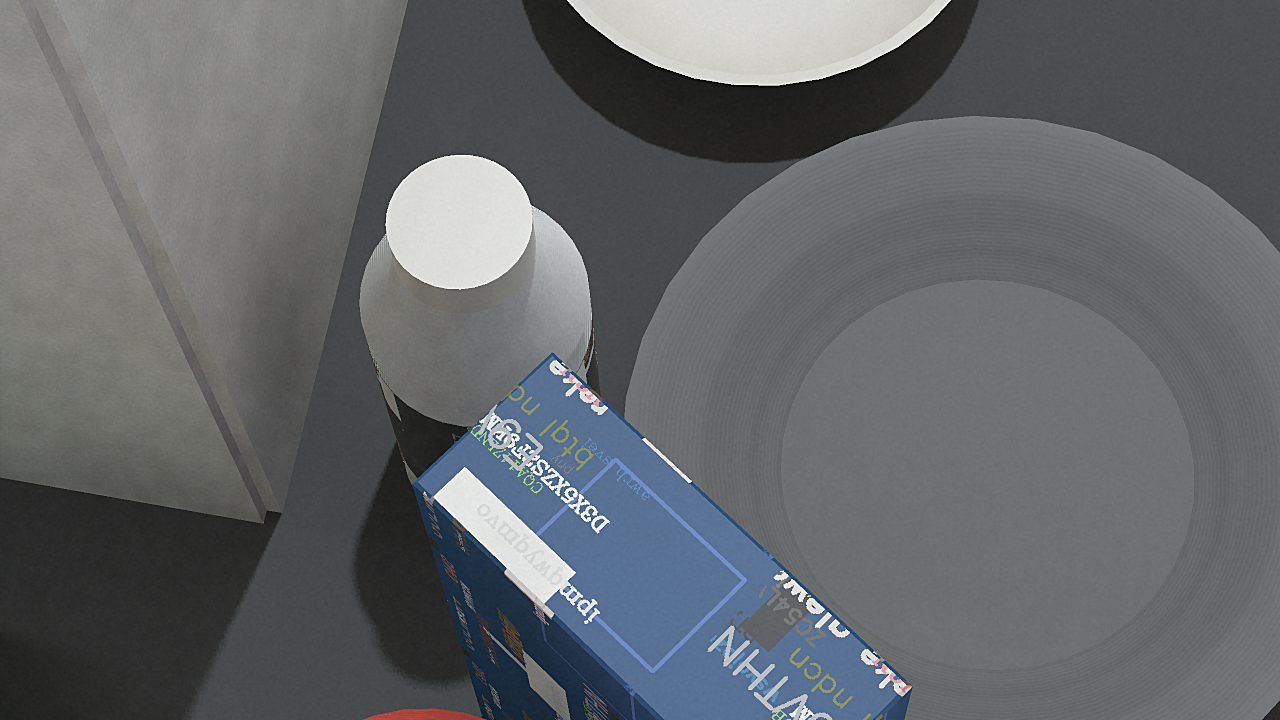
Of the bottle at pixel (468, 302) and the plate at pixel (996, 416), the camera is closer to the bottle.
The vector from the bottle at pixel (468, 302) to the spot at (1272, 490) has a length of 217 mm.
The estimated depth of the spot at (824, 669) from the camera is 513 mm.
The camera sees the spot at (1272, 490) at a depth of 691 mm.
